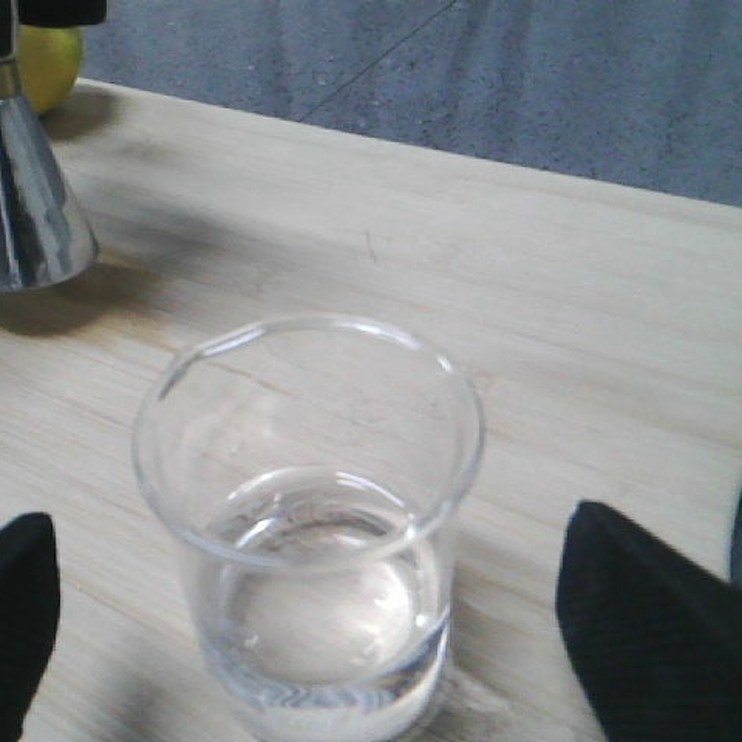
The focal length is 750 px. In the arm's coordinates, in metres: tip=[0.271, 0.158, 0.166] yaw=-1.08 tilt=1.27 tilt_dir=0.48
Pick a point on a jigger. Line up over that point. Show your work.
Jigger: pixel (22, 228)
Spot straight below the gripper: (325, 674)
Offset right in the picture ≈ -0.080 m
Offset up in the picture ≈ 0.118 m
Picture right, in the arm's axes = (cos(yaw), sin(yaw)) = (cos(-1.08), sin(-1.08)) = (0.471, -0.882)
Picture up, in the arm's axes = (-sin(yaw), cos(yaw)) = (0.882, 0.471)
Move = offset right · picture right + offset up · picture up = -0.080 · (0.471, -0.882) + 0.118 · (0.882, 0.471) = (0.066, 0.126) m
New position = tip + move = (0.271, 0.158) + (0.066, 0.126) = (0.337, 0.284) m
Distance to move = √(0.066² + 0.126²) = 0.142 m
Lined up already (within 0.02 m)? 0.142 ≥ 0.02, so no
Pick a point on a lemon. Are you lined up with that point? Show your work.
Lemon: pixel (50, 53)
Spot straight below the gripper: (325, 674)
Offset right in the picture ≈ -0.102 m
Offset up in the picture ≈ 0.246 m
Picture right, in the arm's axes = (cos(yaw), sin(yaw)) = (cos(-1.08), sin(-1.08)) = (0.471, -0.882)
Picture up, in the arm's axes = (-sin(yaw), cos(yaw)) = (0.882, 0.471)
Move = offset right · picture right + offset up · picture up = -0.102 · (0.471, -0.882) + 0.246 · (0.882, 0.471) = (0.169, 0.206) m
New position = tip + move = (0.271, 0.158) + (0.169, 0.206) = (0.440, 0.364) m
Distance to move = √(0.169² + 0.206²) = 0.266 m
Lined up (within 0.02 m)? 0.266 ≥ 0.02, so no
